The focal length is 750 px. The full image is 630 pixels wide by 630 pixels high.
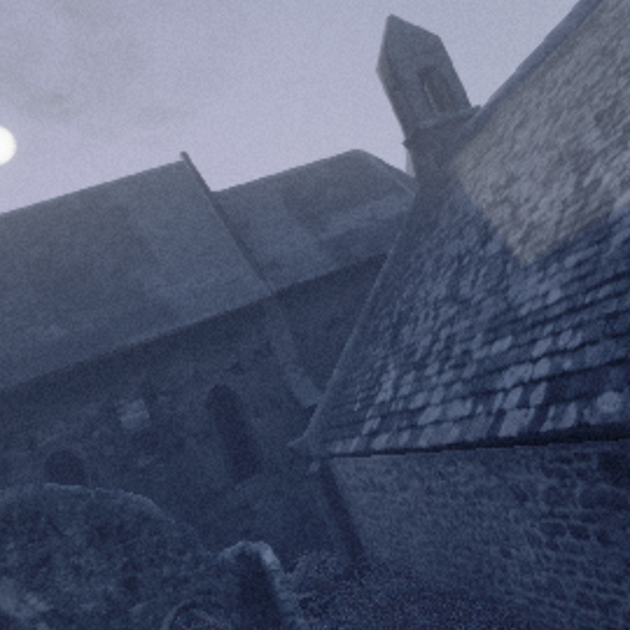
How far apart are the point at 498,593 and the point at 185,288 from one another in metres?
13.1

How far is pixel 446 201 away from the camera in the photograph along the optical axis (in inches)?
666

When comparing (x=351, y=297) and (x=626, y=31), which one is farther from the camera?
(x=351, y=297)

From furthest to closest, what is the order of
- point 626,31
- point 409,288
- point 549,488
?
1. point 409,288
2. point 626,31
3. point 549,488

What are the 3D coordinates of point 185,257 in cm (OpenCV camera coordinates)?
(-384, -177, 2215)

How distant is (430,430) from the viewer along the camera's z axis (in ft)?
35.5

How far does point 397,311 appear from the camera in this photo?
16575mm

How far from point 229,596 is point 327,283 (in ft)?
32.0

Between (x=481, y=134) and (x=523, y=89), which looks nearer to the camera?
(x=523, y=89)

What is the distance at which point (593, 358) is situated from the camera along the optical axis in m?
7.26

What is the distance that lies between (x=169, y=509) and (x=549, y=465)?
12.3 meters

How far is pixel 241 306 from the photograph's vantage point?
20426mm

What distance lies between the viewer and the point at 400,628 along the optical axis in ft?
38.5

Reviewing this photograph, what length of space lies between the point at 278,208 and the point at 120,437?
912 cm

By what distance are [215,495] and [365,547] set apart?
176 inches

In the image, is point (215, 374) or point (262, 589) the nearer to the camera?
point (262, 589)

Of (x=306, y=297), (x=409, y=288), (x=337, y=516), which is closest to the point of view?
(x=409, y=288)

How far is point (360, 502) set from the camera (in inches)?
641

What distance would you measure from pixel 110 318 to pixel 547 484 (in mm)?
14819

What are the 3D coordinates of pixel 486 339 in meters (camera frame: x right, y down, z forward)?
(2.38, 0.30, 10.36)

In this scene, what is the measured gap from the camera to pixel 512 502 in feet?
30.4

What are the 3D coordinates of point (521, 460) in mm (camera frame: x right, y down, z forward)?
(2363, 1635, 8635)

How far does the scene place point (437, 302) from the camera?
45.0 feet
